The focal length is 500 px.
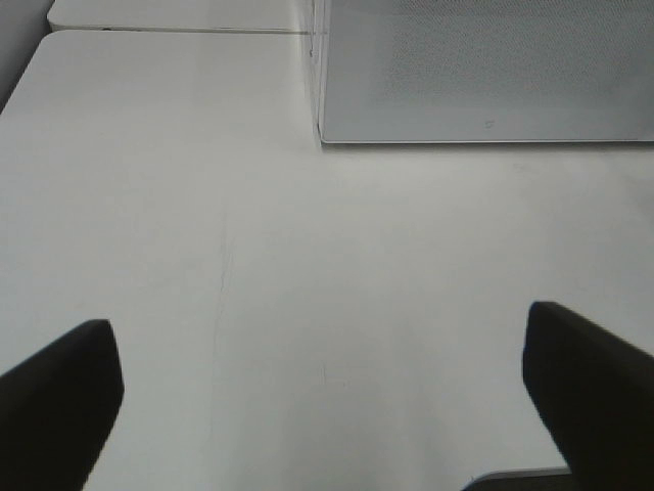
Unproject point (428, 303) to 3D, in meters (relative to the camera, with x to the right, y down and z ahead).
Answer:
(0.089, 0.069, 0.433)

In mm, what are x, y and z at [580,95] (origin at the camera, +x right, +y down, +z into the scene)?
(263, -131, 523)

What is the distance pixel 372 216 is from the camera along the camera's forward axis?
0.495m

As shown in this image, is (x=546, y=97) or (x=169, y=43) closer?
(x=546, y=97)

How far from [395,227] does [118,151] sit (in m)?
0.304

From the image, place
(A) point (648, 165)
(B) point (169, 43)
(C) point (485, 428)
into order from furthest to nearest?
1. (B) point (169, 43)
2. (A) point (648, 165)
3. (C) point (485, 428)

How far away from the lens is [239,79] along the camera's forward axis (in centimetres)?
63.9

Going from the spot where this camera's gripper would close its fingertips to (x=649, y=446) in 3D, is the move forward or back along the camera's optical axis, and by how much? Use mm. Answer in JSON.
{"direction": "back", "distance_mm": 40}

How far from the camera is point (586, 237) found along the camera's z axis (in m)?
0.488

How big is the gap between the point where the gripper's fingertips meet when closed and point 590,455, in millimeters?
57

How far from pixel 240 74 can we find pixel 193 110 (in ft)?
0.301

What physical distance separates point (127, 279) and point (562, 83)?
1.490 feet

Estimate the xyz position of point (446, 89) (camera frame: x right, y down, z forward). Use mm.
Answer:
(120, -132, 501)

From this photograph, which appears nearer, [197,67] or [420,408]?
[420,408]

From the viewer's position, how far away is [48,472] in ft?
0.301

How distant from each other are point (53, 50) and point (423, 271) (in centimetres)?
55.8

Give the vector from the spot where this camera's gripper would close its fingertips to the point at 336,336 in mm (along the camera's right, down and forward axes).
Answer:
(9, 59, 287)

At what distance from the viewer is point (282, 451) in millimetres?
348

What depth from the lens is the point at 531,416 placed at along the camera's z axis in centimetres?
37.2

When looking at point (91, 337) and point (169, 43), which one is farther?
point (169, 43)

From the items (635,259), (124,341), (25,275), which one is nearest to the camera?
(124,341)

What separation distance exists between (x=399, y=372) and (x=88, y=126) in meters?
0.428

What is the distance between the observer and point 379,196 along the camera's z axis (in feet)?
1.682

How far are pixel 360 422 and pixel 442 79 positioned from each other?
32.3 cm

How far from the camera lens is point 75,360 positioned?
10.1cm

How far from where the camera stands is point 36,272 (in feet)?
1.428

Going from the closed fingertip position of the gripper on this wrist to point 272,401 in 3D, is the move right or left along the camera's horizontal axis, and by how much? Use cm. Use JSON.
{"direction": "left", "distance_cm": 3.9}
